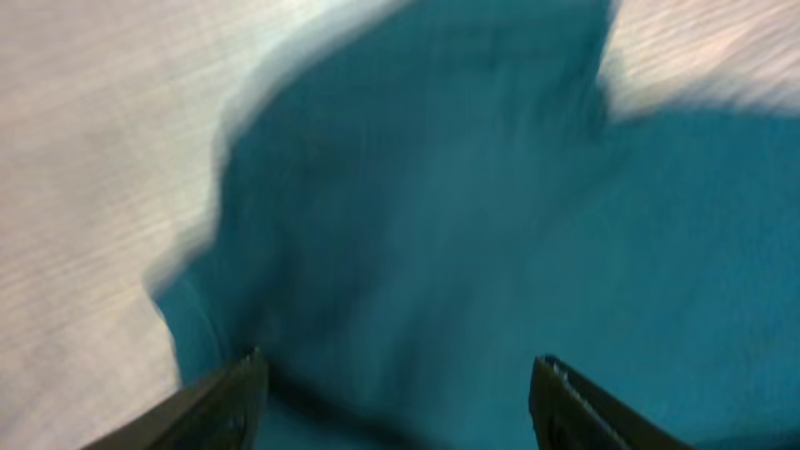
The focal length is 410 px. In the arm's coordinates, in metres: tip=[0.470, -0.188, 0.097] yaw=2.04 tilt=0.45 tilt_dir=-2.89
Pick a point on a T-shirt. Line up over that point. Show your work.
T-shirt: at (470, 229)
Where the gripper would land: (377, 291)
Offset right in the image: about 0.046 m
Offset up in the image: about 0.031 m
Image right, in the arm's axes = (cos(yaw), sin(yaw)) = (cos(2.04), sin(2.04)) = (-0.452, 0.892)
Image up, in the arm's axes = (-sin(yaw), cos(yaw)) = (-0.892, -0.452)
Move = offset right * image right + offset up * image up = 0.046 * (-0.452, 0.892) + 0.031 * (-0.892, -0.452) = (-0.048, 0.027) m
Goal = tip + move = (0.470, -0.188) + (-0.048, 0.027) = (0.422, -0.161) m
Length of the move = sqrt((-0.048)^2 + 0.027^2) = 0.055 m
Lined up before moving (within 0.02 m)? 0.055 >= 0.02, so no
